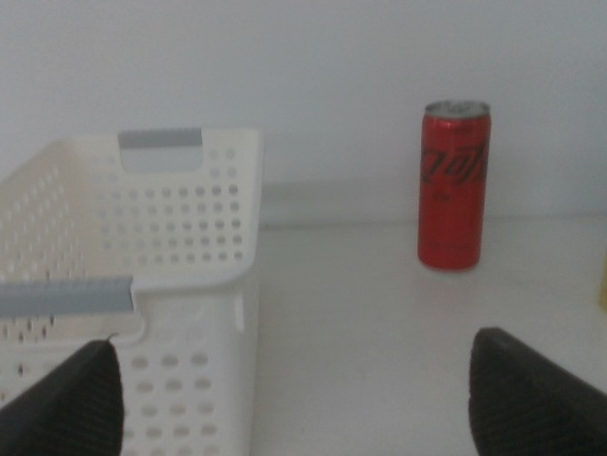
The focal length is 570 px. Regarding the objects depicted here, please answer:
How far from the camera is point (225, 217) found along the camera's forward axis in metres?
0.502

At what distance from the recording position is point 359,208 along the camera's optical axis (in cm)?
63.7

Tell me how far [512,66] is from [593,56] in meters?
0.078

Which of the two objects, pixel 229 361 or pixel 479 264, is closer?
pixel 229 361

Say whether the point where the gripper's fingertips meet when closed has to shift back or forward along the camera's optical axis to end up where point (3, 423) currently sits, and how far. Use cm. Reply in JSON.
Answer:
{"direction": "back", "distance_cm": 3.7}

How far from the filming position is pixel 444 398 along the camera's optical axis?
0.387 m

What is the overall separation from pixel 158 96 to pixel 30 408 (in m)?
0.525

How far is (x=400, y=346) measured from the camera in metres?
0.441

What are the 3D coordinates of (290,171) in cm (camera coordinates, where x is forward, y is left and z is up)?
(61.6, 1.4, 6.1)

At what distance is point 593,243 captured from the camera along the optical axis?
1.915ft

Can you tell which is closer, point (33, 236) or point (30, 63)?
point (33, 236)

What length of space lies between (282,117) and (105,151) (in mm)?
189

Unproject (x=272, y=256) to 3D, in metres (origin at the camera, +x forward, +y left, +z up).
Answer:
(0.584, 0.032, -0.029)

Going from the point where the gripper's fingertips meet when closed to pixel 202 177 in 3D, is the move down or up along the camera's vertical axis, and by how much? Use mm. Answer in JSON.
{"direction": "up", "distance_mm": 72}

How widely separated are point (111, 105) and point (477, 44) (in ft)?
1.204

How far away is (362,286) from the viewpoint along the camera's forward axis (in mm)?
523

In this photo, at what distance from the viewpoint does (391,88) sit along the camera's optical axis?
0.581 meters

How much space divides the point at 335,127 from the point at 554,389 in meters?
0.522

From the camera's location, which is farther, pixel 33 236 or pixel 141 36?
pixel 141 36

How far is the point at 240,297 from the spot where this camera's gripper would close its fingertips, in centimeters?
13.6

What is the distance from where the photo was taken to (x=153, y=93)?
22.53 inches

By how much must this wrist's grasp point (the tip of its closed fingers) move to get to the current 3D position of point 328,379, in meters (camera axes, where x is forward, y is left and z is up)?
(0.289, -0.018, -0.078)

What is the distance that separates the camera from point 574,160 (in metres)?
0.620

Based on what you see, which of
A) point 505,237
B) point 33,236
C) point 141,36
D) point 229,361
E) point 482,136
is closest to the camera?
point 229,361

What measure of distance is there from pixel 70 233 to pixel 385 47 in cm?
34.1

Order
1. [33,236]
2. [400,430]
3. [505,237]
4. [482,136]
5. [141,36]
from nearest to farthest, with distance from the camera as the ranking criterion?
[400,430], [33,236], [482,136], [141,36], [505,237]

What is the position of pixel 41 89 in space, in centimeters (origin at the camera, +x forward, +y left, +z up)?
(56.7, 26.2, 13.9)
